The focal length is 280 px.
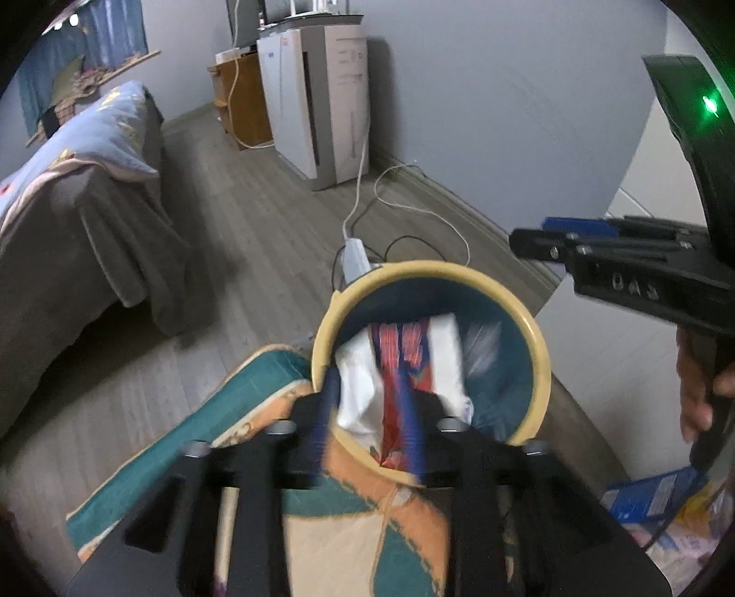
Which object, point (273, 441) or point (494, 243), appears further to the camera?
point (494, 243)

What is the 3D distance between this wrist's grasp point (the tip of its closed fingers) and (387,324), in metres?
0.259

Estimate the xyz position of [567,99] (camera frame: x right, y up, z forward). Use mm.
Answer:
(374, 384, 324)

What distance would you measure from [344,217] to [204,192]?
656 mm

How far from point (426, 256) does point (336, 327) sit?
1.587 feet

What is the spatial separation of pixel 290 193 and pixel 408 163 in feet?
1.367

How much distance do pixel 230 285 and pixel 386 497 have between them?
630mm

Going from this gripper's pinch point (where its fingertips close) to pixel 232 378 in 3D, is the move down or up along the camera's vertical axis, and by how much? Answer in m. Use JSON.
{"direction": "down", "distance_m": 0.051}

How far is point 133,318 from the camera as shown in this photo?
610 mm

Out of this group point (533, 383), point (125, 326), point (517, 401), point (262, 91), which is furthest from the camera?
point (262, 91)

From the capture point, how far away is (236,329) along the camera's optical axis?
1.964 ft

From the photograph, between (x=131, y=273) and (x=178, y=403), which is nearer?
(x=131, y=273)

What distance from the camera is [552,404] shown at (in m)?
0.478

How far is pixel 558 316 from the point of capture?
0.449m

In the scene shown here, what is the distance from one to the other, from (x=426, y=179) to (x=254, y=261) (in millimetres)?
567

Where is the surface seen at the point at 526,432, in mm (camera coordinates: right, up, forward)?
(154, -126, 223)

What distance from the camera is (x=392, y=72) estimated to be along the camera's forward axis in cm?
64.4

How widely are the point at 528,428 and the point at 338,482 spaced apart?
191 mm

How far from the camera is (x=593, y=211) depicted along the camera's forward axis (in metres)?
0.415

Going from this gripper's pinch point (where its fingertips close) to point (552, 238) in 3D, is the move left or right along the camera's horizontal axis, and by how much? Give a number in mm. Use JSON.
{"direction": "right", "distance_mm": 98}

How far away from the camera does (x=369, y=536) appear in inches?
7.64

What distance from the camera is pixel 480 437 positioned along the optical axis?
0.073 metres

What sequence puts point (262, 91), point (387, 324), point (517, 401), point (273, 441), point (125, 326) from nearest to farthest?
point (273, 441)
point (517, 401)
point (387, 324)
point (125, 326)
point (262, 91)

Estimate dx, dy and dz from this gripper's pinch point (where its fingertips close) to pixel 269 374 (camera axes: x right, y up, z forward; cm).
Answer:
(-10.8, -4.3, 16.0)

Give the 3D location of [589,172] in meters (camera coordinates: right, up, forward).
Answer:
(0.430, 0.254, 0.380)

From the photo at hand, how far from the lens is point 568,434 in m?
0.435
